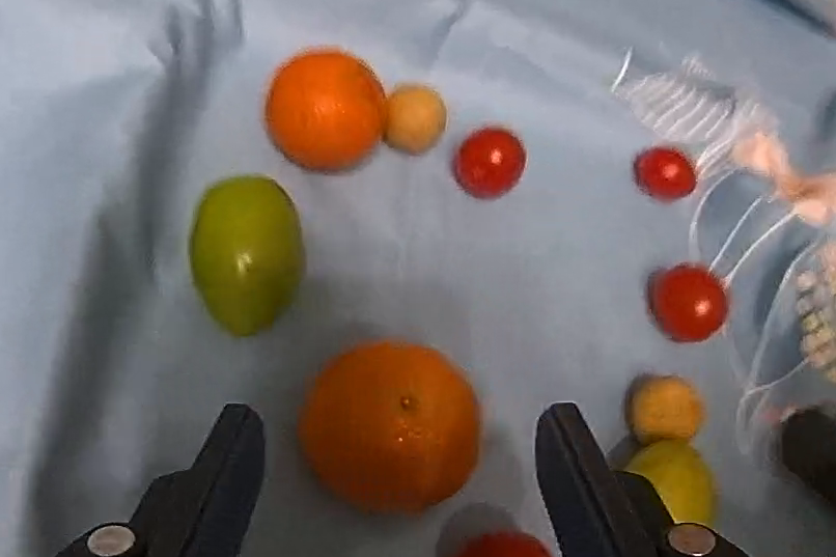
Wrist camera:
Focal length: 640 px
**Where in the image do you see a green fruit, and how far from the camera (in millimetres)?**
246,253, 166mm

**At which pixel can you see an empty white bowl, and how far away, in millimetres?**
Not in the image.

